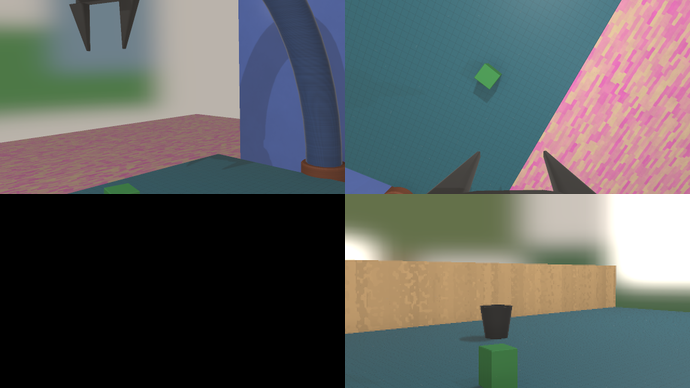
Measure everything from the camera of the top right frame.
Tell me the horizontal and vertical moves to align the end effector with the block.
52 millimeters to the left, then 64 millimeters up.
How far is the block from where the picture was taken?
347 millimeters.
